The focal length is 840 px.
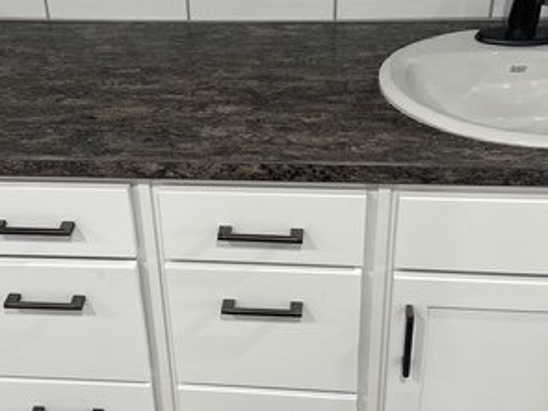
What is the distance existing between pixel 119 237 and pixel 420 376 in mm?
548

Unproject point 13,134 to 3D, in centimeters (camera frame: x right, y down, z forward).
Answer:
(-40, -11, 127)

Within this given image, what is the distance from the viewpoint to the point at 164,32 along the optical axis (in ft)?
5.40

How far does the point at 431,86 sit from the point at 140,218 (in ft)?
1.83

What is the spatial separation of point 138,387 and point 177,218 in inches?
15.0

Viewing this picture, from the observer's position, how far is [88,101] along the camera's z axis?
1.38 metres

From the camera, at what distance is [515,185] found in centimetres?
119

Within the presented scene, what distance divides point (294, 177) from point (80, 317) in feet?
1.52

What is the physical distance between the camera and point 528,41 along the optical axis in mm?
1496

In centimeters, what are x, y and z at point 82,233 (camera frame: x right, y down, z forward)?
(-30, 4, 130)

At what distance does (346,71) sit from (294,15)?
0.26 m

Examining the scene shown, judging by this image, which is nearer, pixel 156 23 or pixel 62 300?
pixel 62 300

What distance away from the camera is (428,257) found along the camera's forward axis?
1288 mm

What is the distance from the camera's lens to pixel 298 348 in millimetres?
1407

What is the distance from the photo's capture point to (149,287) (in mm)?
1366

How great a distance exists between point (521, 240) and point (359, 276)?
242 mm

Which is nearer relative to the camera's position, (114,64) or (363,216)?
(363,216)

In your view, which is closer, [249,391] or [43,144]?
[43,144]

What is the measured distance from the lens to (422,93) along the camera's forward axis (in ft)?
4.74

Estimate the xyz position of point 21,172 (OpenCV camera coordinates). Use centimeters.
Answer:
(-38, -5, 123)

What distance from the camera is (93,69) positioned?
1.49m
